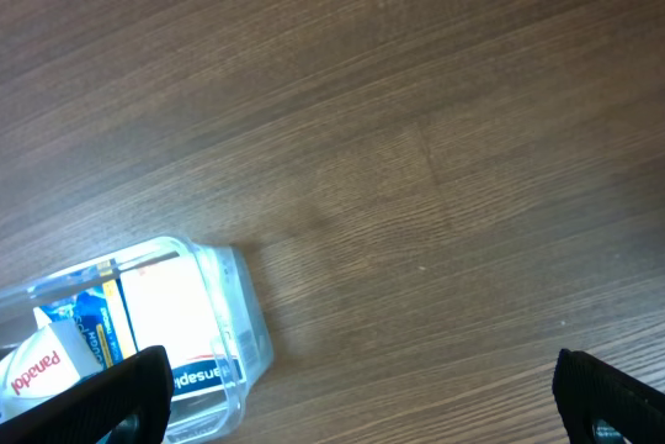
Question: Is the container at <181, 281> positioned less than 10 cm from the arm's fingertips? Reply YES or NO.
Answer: NO

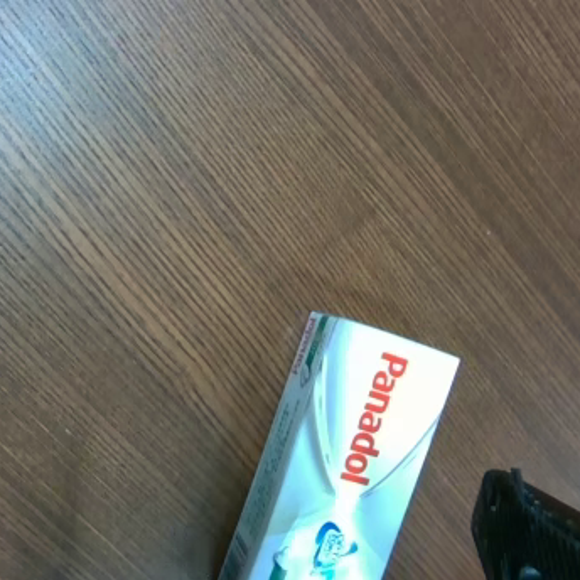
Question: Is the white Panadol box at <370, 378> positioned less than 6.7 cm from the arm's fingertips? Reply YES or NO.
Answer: NO

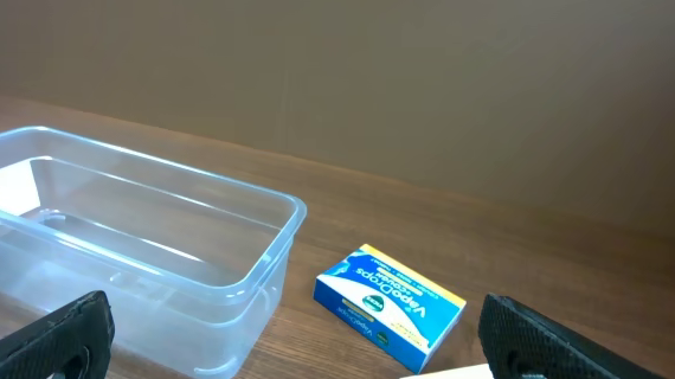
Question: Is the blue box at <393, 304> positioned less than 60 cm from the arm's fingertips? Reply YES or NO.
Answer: YES

